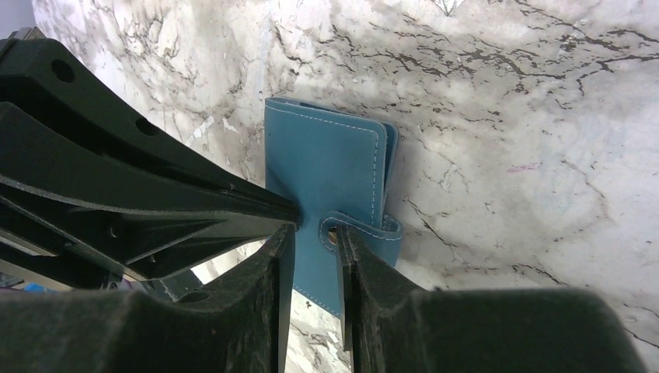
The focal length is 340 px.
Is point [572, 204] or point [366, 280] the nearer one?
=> It looks like point [366, 280] is nearer.
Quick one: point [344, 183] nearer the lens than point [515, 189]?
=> Nope
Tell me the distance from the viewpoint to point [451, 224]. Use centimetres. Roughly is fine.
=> Close to 14 cm.
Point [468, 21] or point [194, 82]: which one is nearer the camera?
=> The nearer one is point [468, 21].
